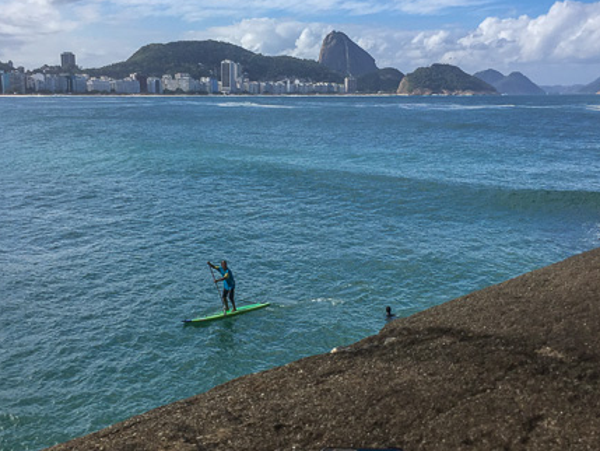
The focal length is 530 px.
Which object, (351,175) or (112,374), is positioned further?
(351,175)

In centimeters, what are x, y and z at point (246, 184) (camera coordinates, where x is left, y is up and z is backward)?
(448, 341, -4418)

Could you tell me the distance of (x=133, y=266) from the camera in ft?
78.6

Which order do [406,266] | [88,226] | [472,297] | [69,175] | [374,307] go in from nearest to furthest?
[472,297] → [374,307] → [406,266] → [88,226] → [69,175]

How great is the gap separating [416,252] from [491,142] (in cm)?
5524

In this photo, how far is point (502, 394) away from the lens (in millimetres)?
8529

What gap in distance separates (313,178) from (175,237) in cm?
2016

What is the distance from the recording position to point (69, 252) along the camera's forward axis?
83.8 ft

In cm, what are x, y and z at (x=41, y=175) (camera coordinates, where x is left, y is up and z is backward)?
(2361, 452, -4723)

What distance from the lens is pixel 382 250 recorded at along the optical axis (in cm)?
2677

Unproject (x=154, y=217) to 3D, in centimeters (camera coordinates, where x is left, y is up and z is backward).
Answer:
(922, 47, -3305)

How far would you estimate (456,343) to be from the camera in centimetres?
1083

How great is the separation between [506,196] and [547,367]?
106 feet

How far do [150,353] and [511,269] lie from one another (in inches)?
651

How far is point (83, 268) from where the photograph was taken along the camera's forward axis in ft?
77.0

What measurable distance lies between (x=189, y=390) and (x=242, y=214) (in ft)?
65.8

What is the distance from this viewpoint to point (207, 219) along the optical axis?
108 feet

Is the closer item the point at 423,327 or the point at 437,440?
the point at 437,440

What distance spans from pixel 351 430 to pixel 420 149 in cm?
6282

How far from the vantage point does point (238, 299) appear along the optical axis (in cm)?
2044

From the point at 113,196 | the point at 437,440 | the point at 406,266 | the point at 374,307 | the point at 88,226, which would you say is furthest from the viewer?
the point at 113,196

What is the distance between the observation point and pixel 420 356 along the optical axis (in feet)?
34.1

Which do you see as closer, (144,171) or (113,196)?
(113,196)
